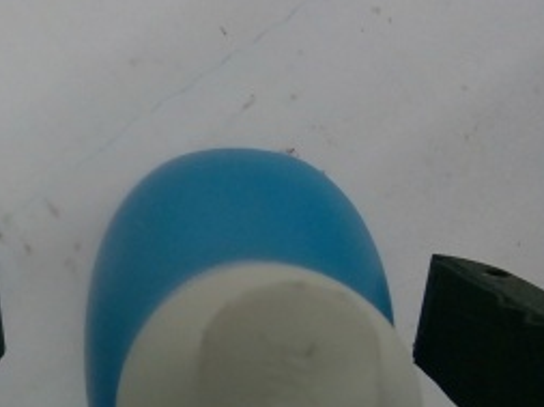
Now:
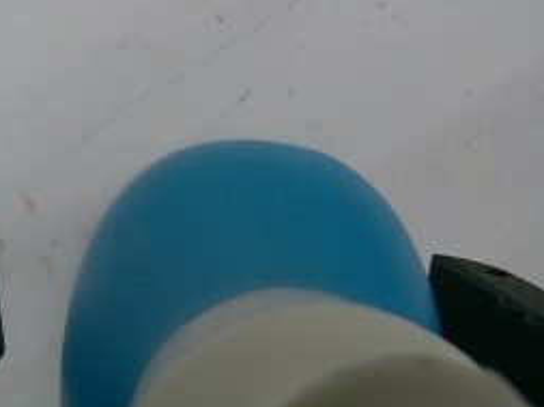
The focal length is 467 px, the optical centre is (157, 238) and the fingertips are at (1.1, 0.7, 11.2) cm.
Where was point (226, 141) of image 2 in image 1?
[223, 147]
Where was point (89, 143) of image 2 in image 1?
[106, 152]
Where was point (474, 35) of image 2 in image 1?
[468, 33]
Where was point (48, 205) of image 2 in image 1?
[71, 212]
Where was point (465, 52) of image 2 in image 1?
[461, 50]
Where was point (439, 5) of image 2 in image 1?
[433, 6]
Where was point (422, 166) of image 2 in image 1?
[422, 161]
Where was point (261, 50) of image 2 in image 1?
[263, 58]
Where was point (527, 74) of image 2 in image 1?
[523, 67]
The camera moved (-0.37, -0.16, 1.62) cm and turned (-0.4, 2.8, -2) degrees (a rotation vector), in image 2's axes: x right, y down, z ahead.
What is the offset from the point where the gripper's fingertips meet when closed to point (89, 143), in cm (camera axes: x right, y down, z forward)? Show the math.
In image 1: (106, 152)
Lens distortion: small
With the camera's turn undone = (106, 152) rotated by (0.4, -2.8, 2) degrees = (86, 146)
Shift in x = 86 − 89 = -3 px, too small to triangulate
Depth ≈ 22.0 cm
Right of the camera = (x − centre x) × depth ÷ focal length = (89 − 157) × 22.0 ÷ 467 = -3.2 cm
Down from the camera = (y − centre y) × depth ÷ focal length = (143 − 238) × 22.0 ÷ 467 = -4.5 cm
From the fingertips = (right, down, depth) − fingertips = (-3.2, -4.5, 22.0) − (1.1, 0.7, 11.2) = (-4.3, -5.2, 10.8) cm
Between the fingers? no
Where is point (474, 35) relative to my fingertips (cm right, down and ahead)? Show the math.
In image 1: (468, 33)
Lens distortion: small
With the camera's turn undone = (468, 33) rotated by (0.4, -2.8, 2) degrees = (444, 46)
Shift in x = 444 − 474 = -30 px
Pixels from centre = 444 − 157 = 287 px
Depth = (focal length × move right − pixels from centre × move ahead) ÷ shift = (467 × (-0.37) − 287 × 1.62) ÷ (-30) = (-172.79 − 464.94) ÷ (-30) = -637.73 ÷ (-30) = 21.3 cm
Right of the camera ≈ 14.6 cm
Down from the camera ≈ -9.4 cm
From the fingertips = (right, down, depth) − fingertips = (14.6, -9.4, 21.3) − (1.1, 0.7, 11.2) = (13.5, -10.1, 10.1) cm
Between the fingers? no
